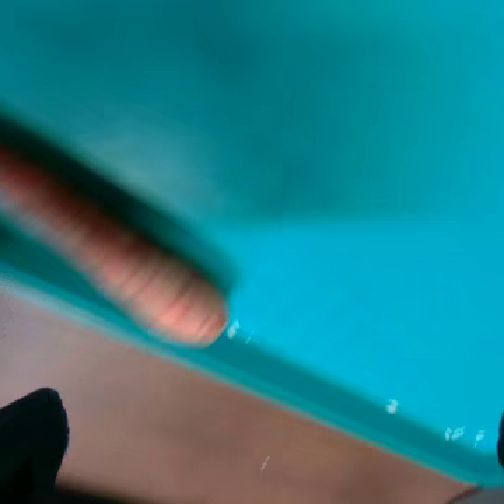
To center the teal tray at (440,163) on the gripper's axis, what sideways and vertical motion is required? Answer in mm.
Right 58 millimeters, then up 29 millimeters.
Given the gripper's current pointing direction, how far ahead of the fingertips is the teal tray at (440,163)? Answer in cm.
9.4 centimeters.
